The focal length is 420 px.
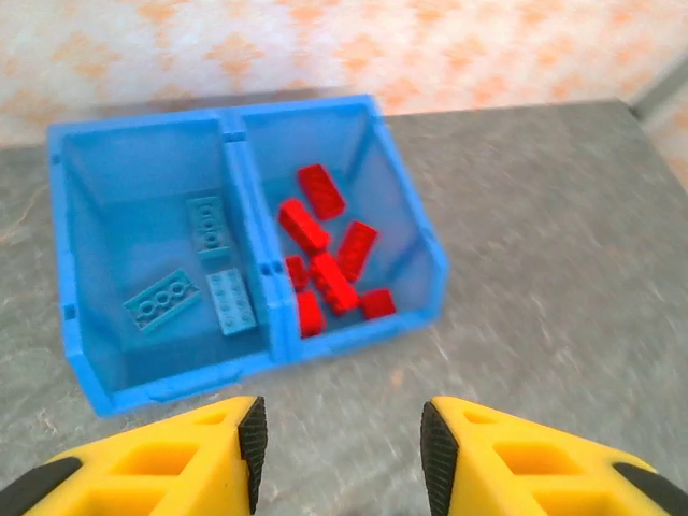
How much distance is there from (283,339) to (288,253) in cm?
13.7

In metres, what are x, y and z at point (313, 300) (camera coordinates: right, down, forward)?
(-0.025, 0.041, 0.417)

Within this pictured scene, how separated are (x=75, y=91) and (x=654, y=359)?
2.390 ft

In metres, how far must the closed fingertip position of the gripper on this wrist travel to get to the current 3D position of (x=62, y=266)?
0.296

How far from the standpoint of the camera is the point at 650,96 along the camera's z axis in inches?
28.36

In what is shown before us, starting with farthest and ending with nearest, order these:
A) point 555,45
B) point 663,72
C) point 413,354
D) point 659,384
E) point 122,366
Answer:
1. point 663,72
2. point 555,45
3. point 659,384
4. point 413,354
5. point 122,366

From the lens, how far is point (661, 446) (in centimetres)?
46.5

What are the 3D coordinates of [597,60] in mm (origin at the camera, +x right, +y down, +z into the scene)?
(382, -294, 620)

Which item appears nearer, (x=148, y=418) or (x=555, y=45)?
(x=148, y=418)

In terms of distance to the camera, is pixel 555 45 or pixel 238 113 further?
pixel 555 45

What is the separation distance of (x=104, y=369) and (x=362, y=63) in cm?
42.7

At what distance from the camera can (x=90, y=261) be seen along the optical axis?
0.356m

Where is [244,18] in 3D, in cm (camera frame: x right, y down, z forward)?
(-9.4, -23.9, 41.8)

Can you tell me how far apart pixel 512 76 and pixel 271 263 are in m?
0.481

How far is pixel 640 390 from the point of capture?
0.490 m

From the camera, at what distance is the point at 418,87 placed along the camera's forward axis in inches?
22.50

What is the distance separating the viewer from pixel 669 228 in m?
0.615

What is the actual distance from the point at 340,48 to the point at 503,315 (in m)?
0.362

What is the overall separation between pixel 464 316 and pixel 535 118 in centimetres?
37.3

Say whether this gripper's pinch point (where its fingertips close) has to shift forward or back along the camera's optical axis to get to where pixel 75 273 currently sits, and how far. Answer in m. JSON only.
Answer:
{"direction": "forward", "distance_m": 0.217}

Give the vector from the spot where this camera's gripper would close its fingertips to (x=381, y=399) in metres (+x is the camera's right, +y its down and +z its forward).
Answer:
(0.041, 0.107, 0.331)

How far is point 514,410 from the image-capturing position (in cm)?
44.9

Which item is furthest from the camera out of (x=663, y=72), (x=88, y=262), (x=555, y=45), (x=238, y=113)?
(x=663, y=72)

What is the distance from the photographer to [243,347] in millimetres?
415

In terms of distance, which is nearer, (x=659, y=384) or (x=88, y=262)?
(x=88, y=262)

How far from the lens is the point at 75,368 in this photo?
11.44 inches

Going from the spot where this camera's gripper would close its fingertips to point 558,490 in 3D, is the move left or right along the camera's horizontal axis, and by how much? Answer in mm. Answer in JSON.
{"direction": "right", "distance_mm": 29}
